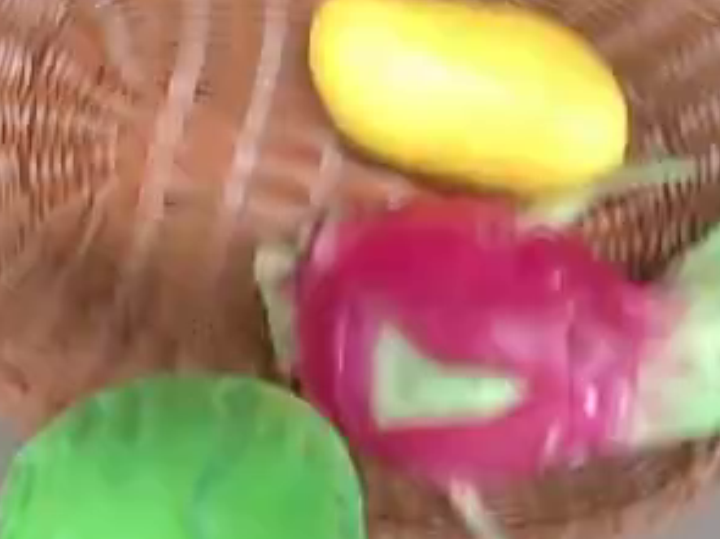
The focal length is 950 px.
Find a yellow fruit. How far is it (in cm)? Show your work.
Pixel: (479, 93)
Endpoints: (312, 70), (626, 115)
Span in the image = √((626 - 312)² + (115 - 70)²) = 317 px
Physical span ≈ 11.1 cm
Depth = focal length · physical span / span in the image = 950 · 11.1 / 317 = 33.3 cm
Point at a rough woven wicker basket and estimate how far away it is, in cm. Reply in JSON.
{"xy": [98, 118], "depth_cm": 38.1}
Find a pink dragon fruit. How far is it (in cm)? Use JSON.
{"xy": [457, 330], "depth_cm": 28.2}
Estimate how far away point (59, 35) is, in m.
0.368
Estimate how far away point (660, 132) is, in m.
0.375
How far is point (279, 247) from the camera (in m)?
0.353
